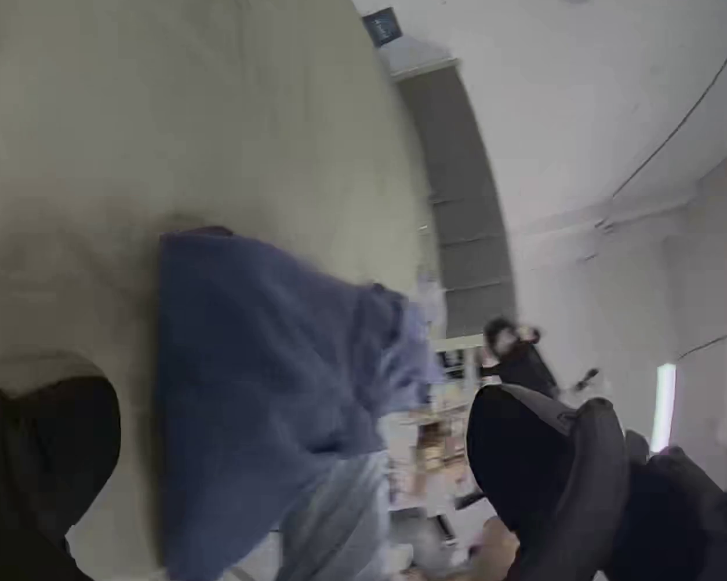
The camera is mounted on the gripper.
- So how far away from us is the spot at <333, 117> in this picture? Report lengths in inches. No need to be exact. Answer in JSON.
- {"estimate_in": 14}
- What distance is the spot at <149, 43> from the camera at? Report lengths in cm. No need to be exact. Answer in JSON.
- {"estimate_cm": 9}
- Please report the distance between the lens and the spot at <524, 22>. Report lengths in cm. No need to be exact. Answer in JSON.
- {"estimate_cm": 102}
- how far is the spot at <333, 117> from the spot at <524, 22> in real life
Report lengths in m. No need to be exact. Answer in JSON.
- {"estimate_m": 1.38}
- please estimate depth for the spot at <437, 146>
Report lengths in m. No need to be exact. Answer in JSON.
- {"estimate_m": 1.20}
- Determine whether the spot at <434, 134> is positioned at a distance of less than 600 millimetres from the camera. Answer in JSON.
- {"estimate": false}
